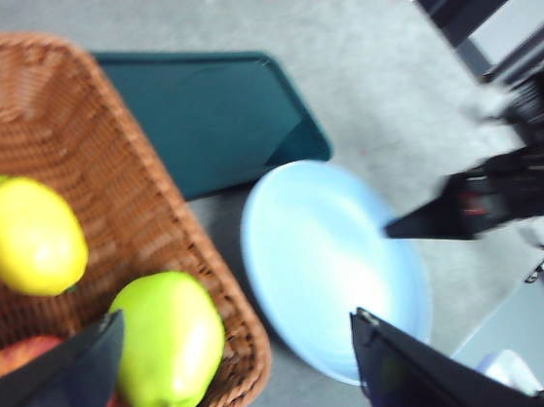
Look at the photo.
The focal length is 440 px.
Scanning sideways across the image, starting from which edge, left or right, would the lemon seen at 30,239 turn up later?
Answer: right
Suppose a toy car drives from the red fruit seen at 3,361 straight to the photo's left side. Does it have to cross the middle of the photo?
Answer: no
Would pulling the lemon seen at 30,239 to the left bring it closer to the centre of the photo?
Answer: no
